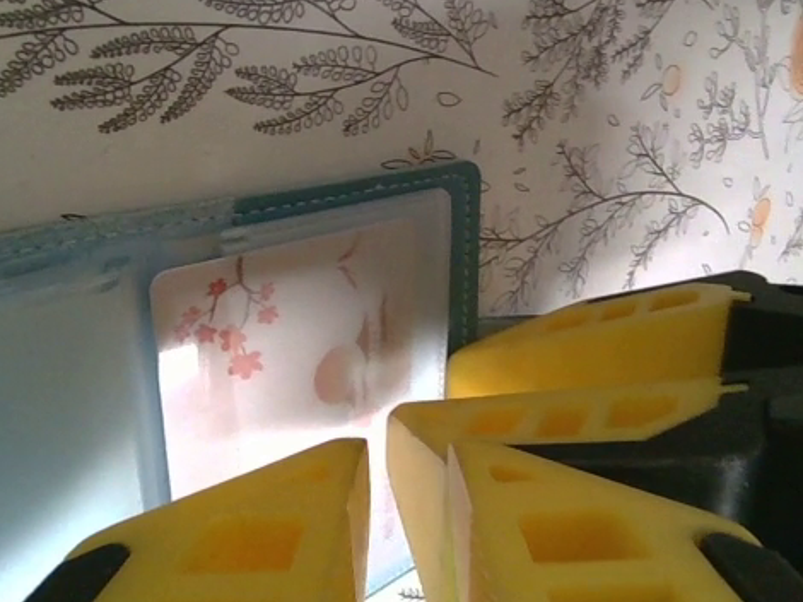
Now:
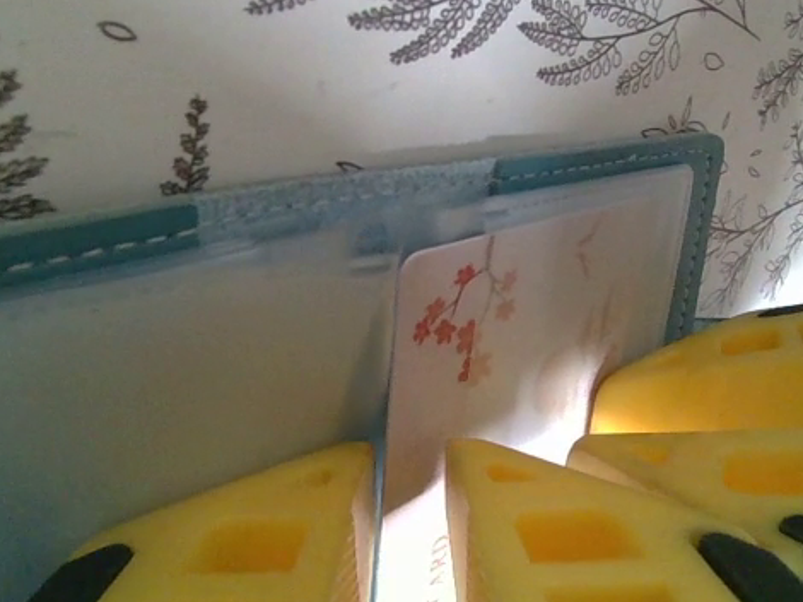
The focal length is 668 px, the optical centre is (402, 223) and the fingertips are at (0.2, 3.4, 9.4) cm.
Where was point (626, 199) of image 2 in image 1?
[379, 221]
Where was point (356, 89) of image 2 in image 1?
[69, 157]
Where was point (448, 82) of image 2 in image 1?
[162, 143]
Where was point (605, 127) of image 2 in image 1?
[340, 163]
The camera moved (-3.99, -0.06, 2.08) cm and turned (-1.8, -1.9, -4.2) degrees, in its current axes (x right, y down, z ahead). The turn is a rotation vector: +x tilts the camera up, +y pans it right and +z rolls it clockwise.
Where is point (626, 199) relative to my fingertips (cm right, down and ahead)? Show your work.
In image 1: (379, 221)
Lens distortion: small
Corrected for the turn = (379, 221) rotated by (1.8, 1.9, 4.2) degrees = (402, 199)
Disparity in x = 402 - 626 = -224 px
Pixels from centre = 402 - 402 = 0 px
Depth = (focal length * move right - pixels from centre * move ahead) / disparity = (668 * (-3.99) - 0 * 2.08) / (-224) = (-2665.32 - 0) / (-224) = -2665.32 / (-224) = 11.9 cm
Right of the camera = (x - centre x) * depth / focal length = (626 - 402) * 11.9 / 668 = 4.0 cm
Down from the camera = (y - centre y) * depth / focal length = (199 - 223) * 11.9 / 668 = -0.4 cm
From the fingertips = (right, down, depth) - fingertips = (4.0, -0.4, 11.9) - (0.2, 3.4, 9.4) = (3.8, -3.8, 2.5) cm
Between the fingers? no
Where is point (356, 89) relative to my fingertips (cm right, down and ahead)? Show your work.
In image 1: (69, 157)
Lens distortion: small
Corrected for the turn = (69, 157) rotated by (1.8, 1.9, 4.2) degrees = (101, 114)
Disparity in x = 101 - 356 = -255 px
Pixels from centre = 101 - 402 = -301 px
Depth = (focal length * move right - pixels from centre * move ahead) / disparity = (668 * (-3.99) - (-301) * 2.08) / (-255) = (-2665.32 - (-626.08)) / (-255) = -2039.24 / (-255) = 8.0 cm
Right of the camera = (x - centre x) * depth / focal length = (356 - 402) * 8.0 / 668 = -0.6 cm
Down from the camera = (y - centre y) * depth / focal length = (89 - 223) * 8.0 / 668 = -1.6 cm
From the fingertips = (right, down, depth) - fingertips = (-0.6, -1.6, 8.0) - (0.2, 3.4, 9.4) = (-0.8, -5.0, -1.4) cm
Between the fingers? no
